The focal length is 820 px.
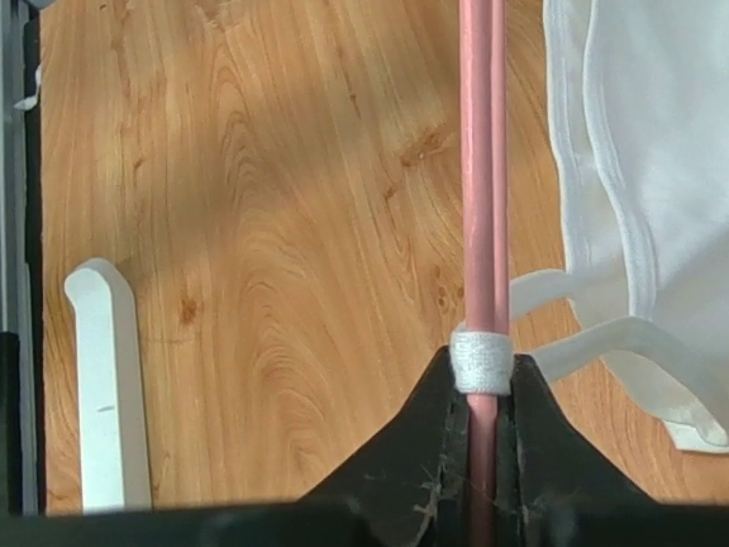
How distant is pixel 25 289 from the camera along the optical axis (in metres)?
0.59

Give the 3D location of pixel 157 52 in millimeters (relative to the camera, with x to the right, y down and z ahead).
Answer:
(-145, -158, 614)

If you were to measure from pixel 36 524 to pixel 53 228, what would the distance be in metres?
0.60

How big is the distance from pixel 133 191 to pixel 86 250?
49mm

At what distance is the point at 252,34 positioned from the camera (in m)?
0.56

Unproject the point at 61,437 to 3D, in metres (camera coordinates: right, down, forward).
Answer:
(-0.177, 0.098, 0.518)

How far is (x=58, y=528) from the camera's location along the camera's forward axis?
3.6 cm

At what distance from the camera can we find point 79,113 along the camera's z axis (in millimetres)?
638

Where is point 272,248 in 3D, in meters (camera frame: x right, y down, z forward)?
(-0.050, -0.014, 0.483)

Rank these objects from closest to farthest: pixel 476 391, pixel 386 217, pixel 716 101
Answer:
pixel 476 391 → pixel 716 101 → pixel 386 217

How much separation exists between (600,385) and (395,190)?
0.536 ft

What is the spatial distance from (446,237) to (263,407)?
13.2cm

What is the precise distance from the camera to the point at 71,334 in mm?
546

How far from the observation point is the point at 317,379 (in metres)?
0.43

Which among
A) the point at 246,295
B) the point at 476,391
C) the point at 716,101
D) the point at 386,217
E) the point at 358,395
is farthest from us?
the point at 246,295

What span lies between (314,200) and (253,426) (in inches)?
5.14

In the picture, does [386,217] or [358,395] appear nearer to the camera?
[358,395]

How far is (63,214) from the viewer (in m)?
0.60

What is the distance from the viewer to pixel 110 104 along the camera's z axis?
0.62 m

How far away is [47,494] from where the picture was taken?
51.5cm

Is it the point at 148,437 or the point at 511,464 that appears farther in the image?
the point at 148,437

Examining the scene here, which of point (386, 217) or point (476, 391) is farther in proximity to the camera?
point (386, 217)

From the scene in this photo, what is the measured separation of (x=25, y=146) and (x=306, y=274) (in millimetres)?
323
